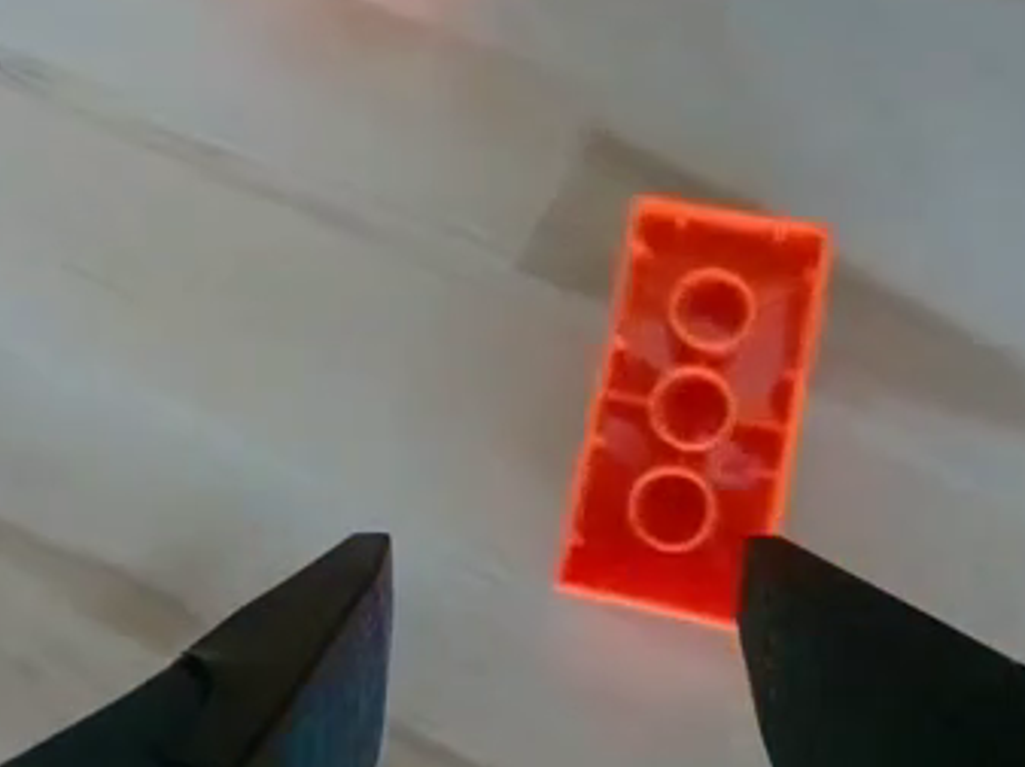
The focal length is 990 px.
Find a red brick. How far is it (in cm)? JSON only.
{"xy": [698, 406], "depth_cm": 15.6}
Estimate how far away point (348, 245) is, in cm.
19.3
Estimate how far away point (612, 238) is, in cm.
18.4
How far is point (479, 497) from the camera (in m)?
0.18
